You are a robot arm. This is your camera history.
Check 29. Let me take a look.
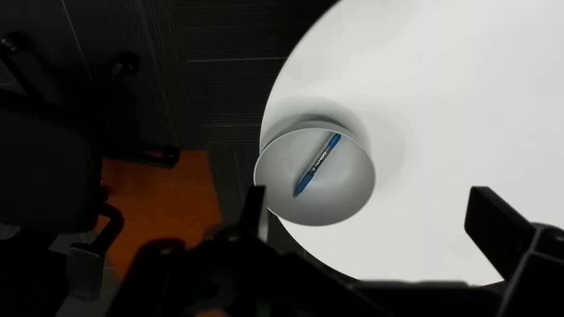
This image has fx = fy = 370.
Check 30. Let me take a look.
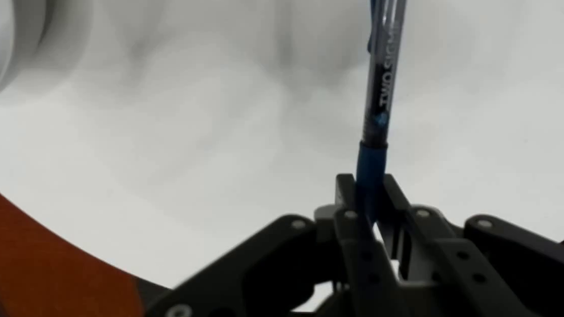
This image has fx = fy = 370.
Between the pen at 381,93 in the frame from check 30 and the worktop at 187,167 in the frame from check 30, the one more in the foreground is the pen.
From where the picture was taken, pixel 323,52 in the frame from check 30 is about 24.7 cm away.
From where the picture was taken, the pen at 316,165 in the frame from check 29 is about 56.0 cm away.
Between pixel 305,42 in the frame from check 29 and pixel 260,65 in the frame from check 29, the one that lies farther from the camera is pixel 260,65 in the frame from check 29.
